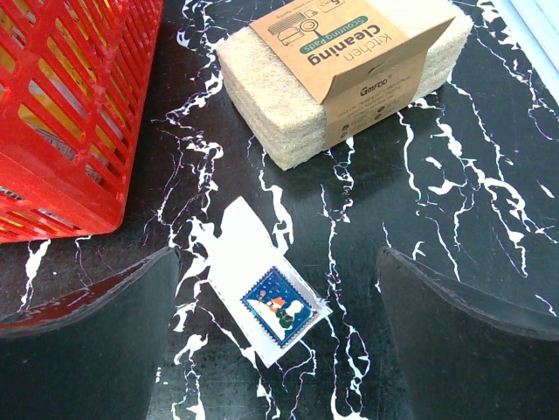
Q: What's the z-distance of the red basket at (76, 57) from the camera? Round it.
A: Roughly 19 cm from the viewpoint.
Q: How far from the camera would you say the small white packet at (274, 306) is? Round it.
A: About 20 cm from the camera.
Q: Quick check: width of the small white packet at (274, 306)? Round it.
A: 4 cm, roughly.
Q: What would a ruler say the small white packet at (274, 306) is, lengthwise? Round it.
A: Somewhere around 8 cm.
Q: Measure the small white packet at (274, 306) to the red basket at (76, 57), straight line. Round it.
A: approx 18 cm
